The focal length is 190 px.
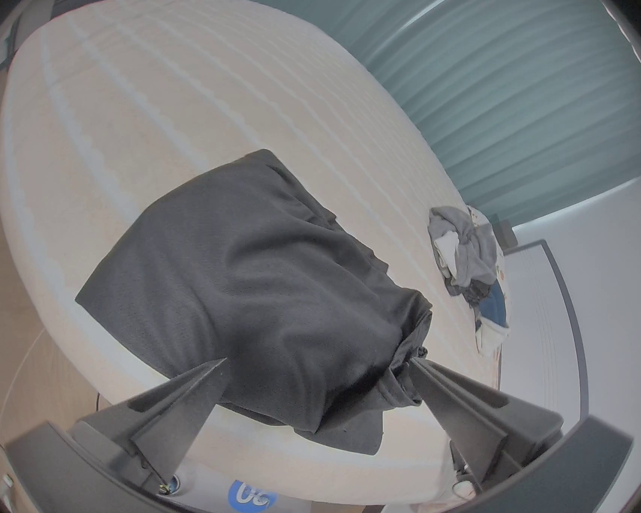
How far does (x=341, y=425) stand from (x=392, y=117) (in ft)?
2.95

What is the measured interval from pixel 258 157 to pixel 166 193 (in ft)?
0.30

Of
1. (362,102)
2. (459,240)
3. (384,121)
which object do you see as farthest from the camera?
(384,121)

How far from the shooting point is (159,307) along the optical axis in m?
0.10

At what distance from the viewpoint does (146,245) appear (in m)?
0.10

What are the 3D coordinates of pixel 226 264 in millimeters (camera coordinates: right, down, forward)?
(-67, 5, 130)

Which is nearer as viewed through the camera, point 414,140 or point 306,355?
point 306,355

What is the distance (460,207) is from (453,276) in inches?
29.48

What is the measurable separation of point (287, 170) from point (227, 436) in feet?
0.76

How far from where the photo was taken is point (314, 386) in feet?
0.44

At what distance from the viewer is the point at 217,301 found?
4.68 inches

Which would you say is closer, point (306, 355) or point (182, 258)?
point (182, 258)

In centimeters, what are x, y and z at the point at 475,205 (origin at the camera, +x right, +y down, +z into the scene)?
(130.9, -44.2, 136.3)

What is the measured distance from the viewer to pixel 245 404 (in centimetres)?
10.5

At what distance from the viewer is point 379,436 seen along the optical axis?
6.32 inches

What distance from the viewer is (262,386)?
11.5 cm

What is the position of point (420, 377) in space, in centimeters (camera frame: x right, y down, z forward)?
(4.7, 5.6, 7.5)

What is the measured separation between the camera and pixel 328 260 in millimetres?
174

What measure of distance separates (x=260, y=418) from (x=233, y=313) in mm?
82

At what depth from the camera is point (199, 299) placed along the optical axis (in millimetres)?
114

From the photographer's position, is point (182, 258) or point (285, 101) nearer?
point (182, 258)

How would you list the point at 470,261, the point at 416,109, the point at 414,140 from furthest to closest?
the point at 416,109, the point at 414,140, the point at 470,261

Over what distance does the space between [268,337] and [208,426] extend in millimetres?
80
